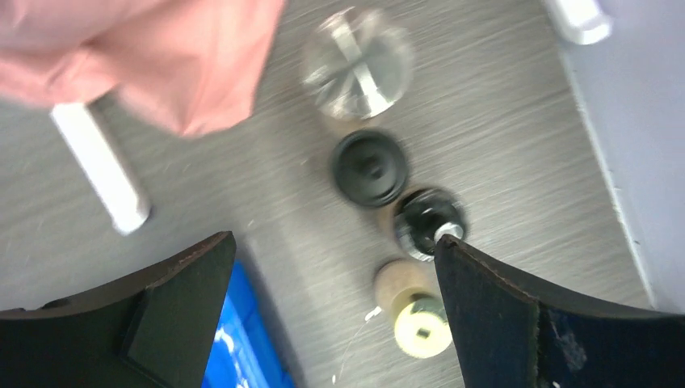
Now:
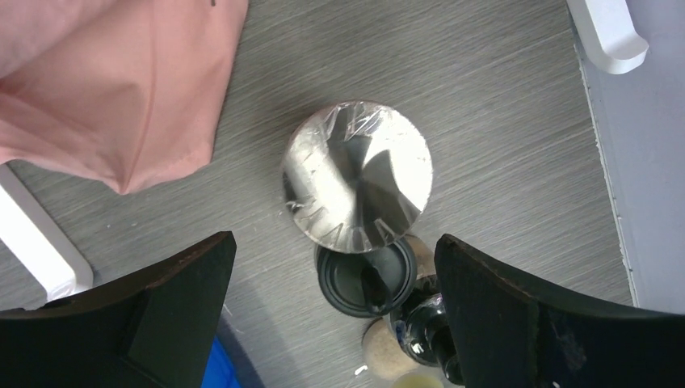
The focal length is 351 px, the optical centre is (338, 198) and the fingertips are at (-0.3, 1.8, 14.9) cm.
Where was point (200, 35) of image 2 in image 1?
[250, 18]
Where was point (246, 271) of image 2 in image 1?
[275, 211]
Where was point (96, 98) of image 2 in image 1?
[169, 63]
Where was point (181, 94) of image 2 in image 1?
[232, 62]
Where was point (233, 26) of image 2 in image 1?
[275, 12]
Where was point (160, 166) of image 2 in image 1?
[211, 116]
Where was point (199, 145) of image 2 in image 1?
[242, 102]
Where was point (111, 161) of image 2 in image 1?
[175, 110]
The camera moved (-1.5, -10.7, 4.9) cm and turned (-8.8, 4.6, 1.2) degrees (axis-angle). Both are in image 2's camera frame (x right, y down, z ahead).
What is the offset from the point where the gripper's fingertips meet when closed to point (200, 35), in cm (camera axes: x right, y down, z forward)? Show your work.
Match in image 1: (250, 18)
Lens distortion: small
Without the rotation = (250, 18) rotated by (8.8, -4.6, -1.2) degrees = (204, -60)
Shift in y = -60 - 35 = -95 px
Pixels from centre = -60 - 198 = -258 px
Depth = (focal length * move down - pixels from centre * move ahead) / shift = (351 * (-10.7) - (-258) * 4.9) / (-95) = (-3755.7 - (-1264.2)) / (-95) = -2491.5 / (-95) = 26.2 cm
Right of the camera ≈ -10.4 cm
Down from the camera ≈ -12.4 cm
Offset = (right, down, depth) - fingertips = (-10.4, -12.4, 26.2) - (-0.3, 1.8, 14.9) = (-10.1, -14.2, 11.3) cm
Between the fingers? no
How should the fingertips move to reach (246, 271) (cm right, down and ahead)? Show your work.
Match in image 1: (275, 211)
Lens distortion: small
Without the rotation = (275, 211) rotated by (8.8, -4.6, -1.2) degrees = (245, 158)
Shift in y = 158 - 271 = -113 px
Pixels from centre = 158 - 198 = -40 px
Depth = (focal length * move down - pixels from centre * move ahead) / shift = (351 * (-10.7) - (-40) * 4.9) / (-113) = (-3755.7 - (-196)) / (-113) = -3559.7 / (-113) = 31.5 cm
Right of the camera = (x - centre x) * depth / focal length = (246 - 338) * 31.5 / 351 = -8.3 cm
Down from the camera = (y - centre y) * depth / focal length = (271 - 198) * 31.5 / 351 = 6.6 cm
Offset = (right, down, depth) - fingertips = (-8.3, 6.6, 31.5) - (-0.3, 1.8, 14.9) = (-8.0, 4.8, 16.6) cm
Between the fingers? no
